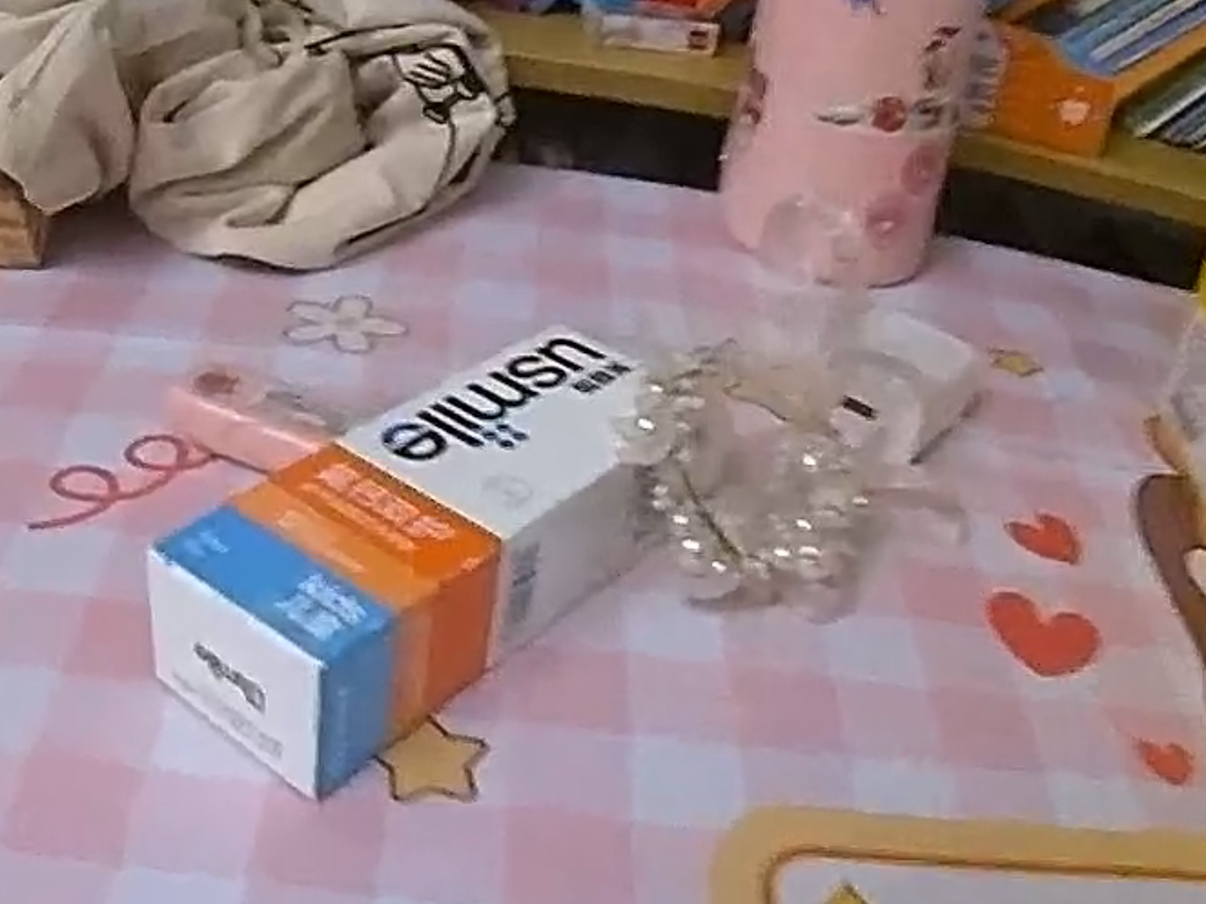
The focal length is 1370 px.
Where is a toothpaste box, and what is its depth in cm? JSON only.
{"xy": [316, 616], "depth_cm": 26.8}
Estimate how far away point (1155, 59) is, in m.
0.543
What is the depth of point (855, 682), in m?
0.329
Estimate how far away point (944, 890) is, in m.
0.283
